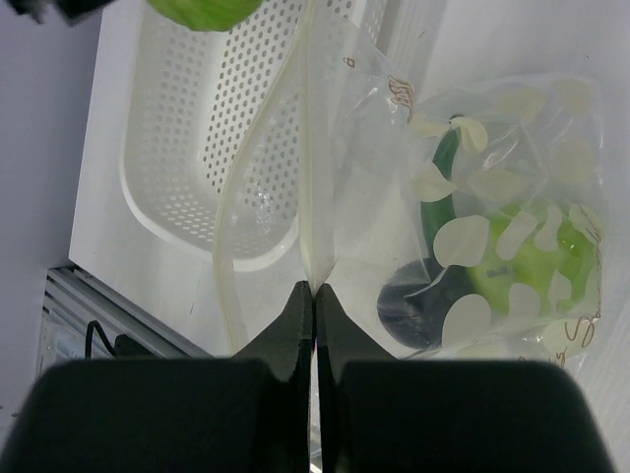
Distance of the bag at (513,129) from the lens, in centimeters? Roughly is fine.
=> The depth is 29 cm.
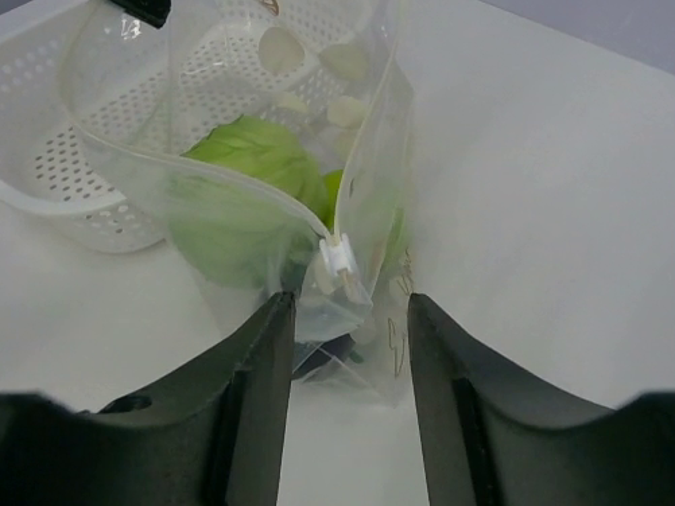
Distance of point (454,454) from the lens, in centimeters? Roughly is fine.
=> The depth is 8 cm.
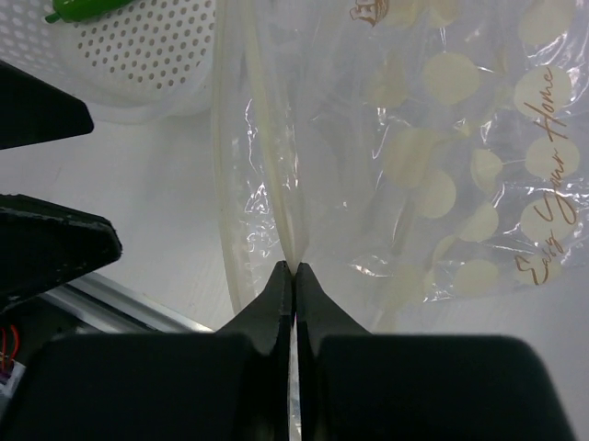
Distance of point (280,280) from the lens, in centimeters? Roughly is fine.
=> The depth is 12 cm.
